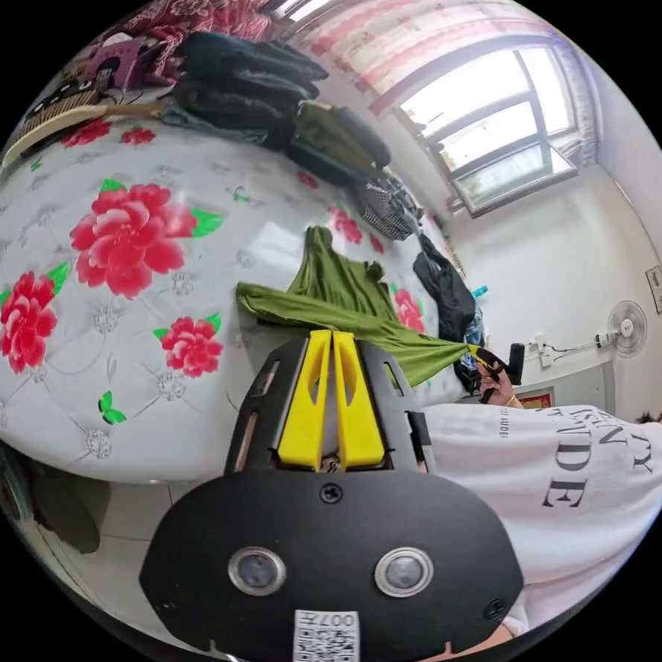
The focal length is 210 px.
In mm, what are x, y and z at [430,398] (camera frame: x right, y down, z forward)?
(358, 243, 675)

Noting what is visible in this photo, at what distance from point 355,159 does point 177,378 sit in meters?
0.73

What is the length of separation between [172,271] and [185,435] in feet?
0.76

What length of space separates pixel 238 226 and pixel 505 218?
280.8 centimetres

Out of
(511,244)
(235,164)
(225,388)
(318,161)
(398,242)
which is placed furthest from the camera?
(511,244)

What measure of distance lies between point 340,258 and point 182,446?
19.66 inches

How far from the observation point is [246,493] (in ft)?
0.15

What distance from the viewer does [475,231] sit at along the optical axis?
6.567 ft

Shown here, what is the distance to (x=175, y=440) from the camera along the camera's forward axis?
19.2cm

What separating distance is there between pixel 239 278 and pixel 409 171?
220.2cm

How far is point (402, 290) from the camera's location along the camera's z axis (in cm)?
76.0

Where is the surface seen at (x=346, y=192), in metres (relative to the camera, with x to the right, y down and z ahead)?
(0.060, -0.539, 0.710)

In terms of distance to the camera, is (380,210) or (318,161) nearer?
(318,161)

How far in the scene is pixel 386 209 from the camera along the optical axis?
2.282 ft

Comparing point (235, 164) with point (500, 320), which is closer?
point (235, 164)

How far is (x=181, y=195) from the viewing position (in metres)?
0.27

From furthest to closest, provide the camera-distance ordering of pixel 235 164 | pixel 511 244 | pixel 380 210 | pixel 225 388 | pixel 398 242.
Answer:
pixel 511 244 > pixel 398 242 > pixel 380 210 > pixel 235 164 > pixel 225 388

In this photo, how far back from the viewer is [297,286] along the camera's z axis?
41.2cm

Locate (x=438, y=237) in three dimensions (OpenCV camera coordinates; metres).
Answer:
(1.111, -0.977, 1.874)

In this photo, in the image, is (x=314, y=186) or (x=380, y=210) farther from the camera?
(x=380, y=210)

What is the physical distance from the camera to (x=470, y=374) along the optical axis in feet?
3.35

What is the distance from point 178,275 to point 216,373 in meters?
0.16

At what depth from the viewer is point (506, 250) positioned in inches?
68.68
